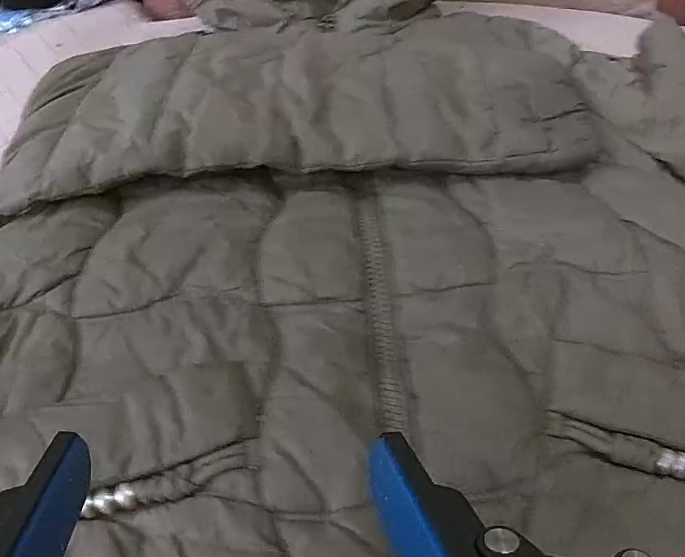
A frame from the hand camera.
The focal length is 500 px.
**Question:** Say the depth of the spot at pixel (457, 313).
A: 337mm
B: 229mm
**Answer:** B

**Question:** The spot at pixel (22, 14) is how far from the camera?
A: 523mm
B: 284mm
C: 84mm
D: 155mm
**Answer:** A

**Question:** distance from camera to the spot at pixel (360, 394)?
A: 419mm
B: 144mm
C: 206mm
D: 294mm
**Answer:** C

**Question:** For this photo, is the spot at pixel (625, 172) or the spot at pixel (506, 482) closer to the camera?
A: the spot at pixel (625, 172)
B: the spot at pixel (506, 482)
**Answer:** B

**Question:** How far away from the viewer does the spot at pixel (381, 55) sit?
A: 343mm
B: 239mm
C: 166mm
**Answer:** A

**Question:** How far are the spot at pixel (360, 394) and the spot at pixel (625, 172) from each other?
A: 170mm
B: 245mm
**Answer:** B

